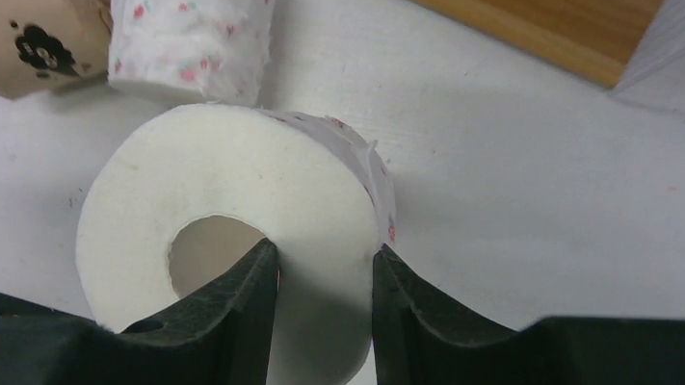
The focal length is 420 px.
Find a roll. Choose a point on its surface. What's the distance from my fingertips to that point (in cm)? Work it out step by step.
Where the fingertips would meet: at (321, 246), depth ≈ 14.9 cm
Roll: at (193, 10), depth ≈ 28.0 cm
Forward = object depth - fingertip depth = 28.0 - 14.9 = 13.1 cm
Right of the fingertips ≈ -8.9 cm
Down from the fingertips ≈ -14.3 cm
Straight-line distance = √(forward² + right² + down²) = √(13.1² + (-8.9)² + (-14.3)²) = 21.3 cm
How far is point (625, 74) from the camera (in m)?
0.315
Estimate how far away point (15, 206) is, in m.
0.423
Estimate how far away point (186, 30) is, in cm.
28.0
